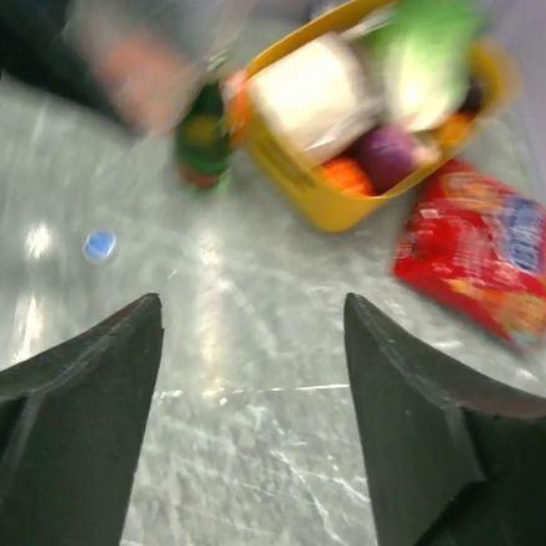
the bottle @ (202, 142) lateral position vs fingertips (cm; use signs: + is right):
-6.3
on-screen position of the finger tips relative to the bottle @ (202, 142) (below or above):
below
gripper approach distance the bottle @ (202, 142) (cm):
30.9
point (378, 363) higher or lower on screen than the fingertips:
lower
